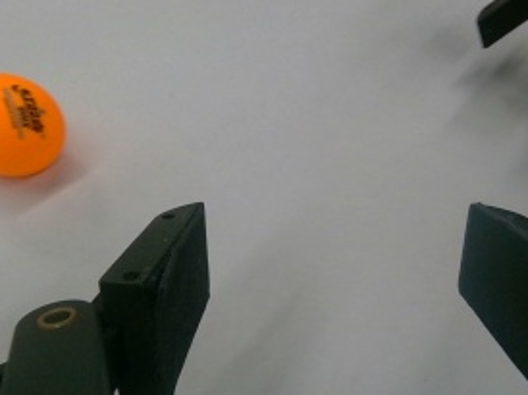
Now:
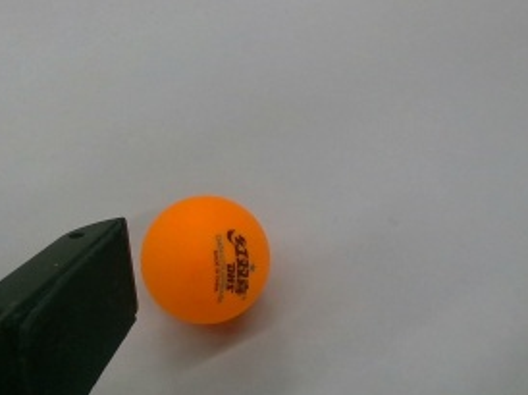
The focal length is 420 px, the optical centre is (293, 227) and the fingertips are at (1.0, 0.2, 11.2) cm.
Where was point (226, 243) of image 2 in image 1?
[13, 93]
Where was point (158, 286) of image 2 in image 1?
out of view
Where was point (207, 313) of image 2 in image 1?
[15, 165]
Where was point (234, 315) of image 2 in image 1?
[42, 167]
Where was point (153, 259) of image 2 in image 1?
out of view
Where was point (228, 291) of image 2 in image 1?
[25, 128]
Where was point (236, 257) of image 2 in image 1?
[24, 102]
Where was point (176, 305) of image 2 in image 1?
out of view
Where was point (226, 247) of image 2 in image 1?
[13, 95]
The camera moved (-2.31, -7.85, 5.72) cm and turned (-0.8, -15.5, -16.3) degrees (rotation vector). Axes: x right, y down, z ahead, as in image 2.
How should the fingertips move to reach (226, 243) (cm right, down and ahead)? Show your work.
Same point in image 1: (13, 93)
Lens distortion: small
Without the rotation = (13, 93) rotated by (0.8, 15.5, 16.3) degrees = (195, 52)
Disparity in y = 52 − 243 = -191 px
Pixels from centre = 52 − 227 = -175 px
Depth = (focal length × move down − pixels from centre × move ahead) / disparity = (420 × (-7.85) − (-175) × 5.72) / (-191) = (-3297 − (-1001)) / (-191) = -2296 / (-191) = 12.0 cm
Right of the camera = (x − centre x) × depth / focal length = (226 − 293) × 12.0 / 420 = -1.9 cm
Down from the camera = (y − centre y) × depth / focal length = (243 − 227) × 12.0 / 420 = 0.5 cm
From the fingertips = (right, down, depth) − fingertips = (-1.9, 0.5, 12.0) − (1.0, 0.2, 11.2) = (-2.9, 0.3, 0.8) cm
Between the fingers? maybe
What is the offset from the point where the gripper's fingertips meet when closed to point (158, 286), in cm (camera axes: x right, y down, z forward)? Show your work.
Same point in image 1: out of view, so can't triangulate
Estimated depth ≈ 12.1 cm
Right of the camera = (x − centre x) × depth / focal length = (158 − 293) × 12.1 / 420 = -3.9 cm
Down from the camera = (y − centre y) × depth / focal length = (286 − 227) × 12.1 / 420 = 1.7 cm
From the fingertips = (right, down, depth) − fingertips = (-3.9, 1.7, 12.1) − (1.0, 0.2, 11.2) = (-4.9, 1.5, 0.9) cm
Between the fingers? maybe
